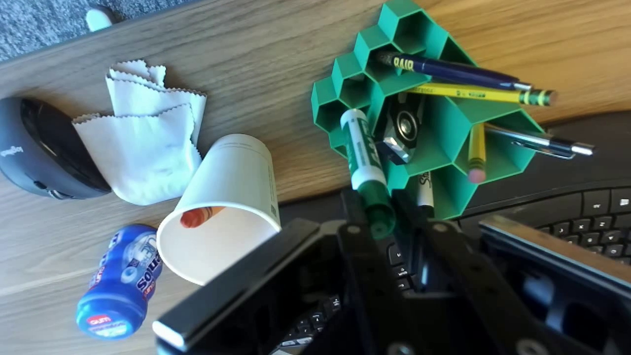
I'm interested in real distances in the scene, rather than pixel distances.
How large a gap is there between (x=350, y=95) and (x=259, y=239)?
0.122 meters

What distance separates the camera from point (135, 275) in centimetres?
32.4

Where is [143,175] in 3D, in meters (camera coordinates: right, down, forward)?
(-0.151, -0.001, 0.321)

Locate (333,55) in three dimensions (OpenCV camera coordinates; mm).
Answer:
(14, -92, 274)

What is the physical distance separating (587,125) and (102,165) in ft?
1.375

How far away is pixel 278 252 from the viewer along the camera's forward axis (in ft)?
0.362

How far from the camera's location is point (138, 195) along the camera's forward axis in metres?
0.334

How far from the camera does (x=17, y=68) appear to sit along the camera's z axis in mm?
271

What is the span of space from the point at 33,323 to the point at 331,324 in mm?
549

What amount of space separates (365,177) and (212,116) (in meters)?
0.178

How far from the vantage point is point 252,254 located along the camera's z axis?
109mm

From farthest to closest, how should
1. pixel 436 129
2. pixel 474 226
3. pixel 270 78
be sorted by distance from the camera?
pixel 474 226
pixel 270 78
pixel 436 129

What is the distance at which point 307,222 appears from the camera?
0.126m

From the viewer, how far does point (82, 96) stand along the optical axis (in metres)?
0.286

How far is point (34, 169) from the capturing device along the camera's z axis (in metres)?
0.281

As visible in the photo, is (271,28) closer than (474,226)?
Yes

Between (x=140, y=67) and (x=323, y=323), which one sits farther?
(x=323, y=323)
